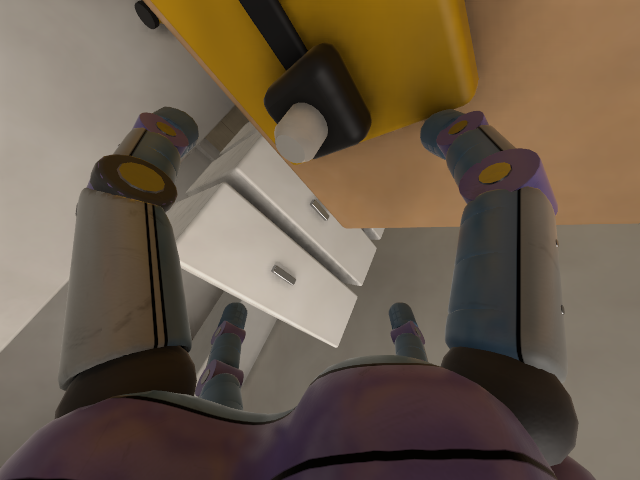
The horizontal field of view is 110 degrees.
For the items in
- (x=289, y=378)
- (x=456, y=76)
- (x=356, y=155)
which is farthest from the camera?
(x=289, y=378)

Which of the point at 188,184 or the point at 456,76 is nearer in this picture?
the point at 456,76

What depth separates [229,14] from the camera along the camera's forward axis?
0.13 meters

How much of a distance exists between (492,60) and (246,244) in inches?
22.10

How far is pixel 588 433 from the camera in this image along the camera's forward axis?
0.68 metres

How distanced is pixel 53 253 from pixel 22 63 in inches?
24.03

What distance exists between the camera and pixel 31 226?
733mm

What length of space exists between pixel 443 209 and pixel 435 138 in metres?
0.13

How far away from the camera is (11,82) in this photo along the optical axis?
700 mm

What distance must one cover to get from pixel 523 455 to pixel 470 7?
162 millimetres

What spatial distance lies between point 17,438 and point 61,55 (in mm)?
2061

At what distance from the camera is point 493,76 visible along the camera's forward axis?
0.400 feet

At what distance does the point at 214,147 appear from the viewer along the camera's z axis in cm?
194.7

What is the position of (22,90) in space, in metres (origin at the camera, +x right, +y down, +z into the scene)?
(-0.947, -0.476, 0.715)

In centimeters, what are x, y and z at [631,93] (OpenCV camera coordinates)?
(14.7, -6.9, 10.6)

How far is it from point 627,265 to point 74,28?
216.3 centimetres

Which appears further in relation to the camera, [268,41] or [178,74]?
[178,74]

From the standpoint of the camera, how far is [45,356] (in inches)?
53.98

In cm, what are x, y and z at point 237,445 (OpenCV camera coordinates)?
(-1.5, 3.7, 4.1)

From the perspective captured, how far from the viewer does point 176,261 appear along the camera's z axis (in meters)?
0.07

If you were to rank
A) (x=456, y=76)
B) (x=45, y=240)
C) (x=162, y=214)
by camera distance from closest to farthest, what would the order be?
(x=162, y=214) < (x=456, y=76) < (x=45, y=240)

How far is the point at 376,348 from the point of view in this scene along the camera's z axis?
1198 mm
